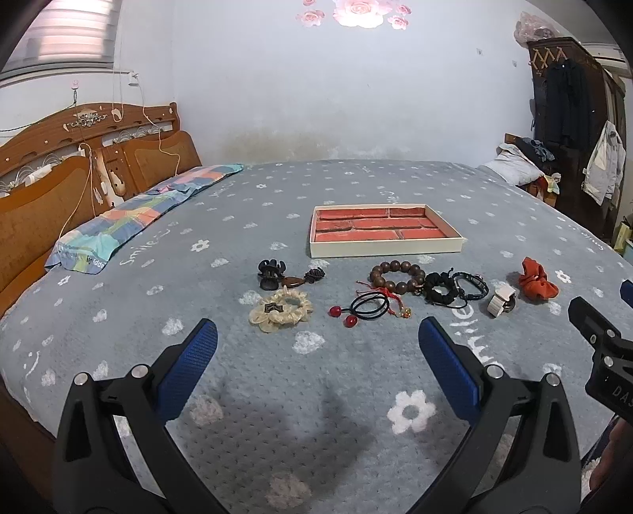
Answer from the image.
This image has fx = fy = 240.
Question: Quick check: how far is the point at column 385, row 92 from the point at column 234, row 97, in m?
Answer: About 1.09 m apart.

Question: the camera and the point at column 385, row 92 more than 0.6 m apart? (yes/no)
Answer: yes

Question: Measure the point at column 210, row 384 to the point at column 165, row 104, straight line. Measure in m.
Answer: Somewhere around 1.98 m.

Question: Compared to the point at column 327, row 265, how much farther from the lens is the point at column 165, row 104, in m?
Answer: It's 0.88 m deeper.

Question: How far off is the point at column 256, row 85 from whoever took this picture, in m?
Answer: 1.43 m or so.

Question: Report the depth value at the point at column 234, row 97. Measure in m.
Answer: It's roughly 1.46 m from the lens.

Question: Find the depth of the point at column 446, row 155. Measure in m.
Answer: It's about 1.60 m away.

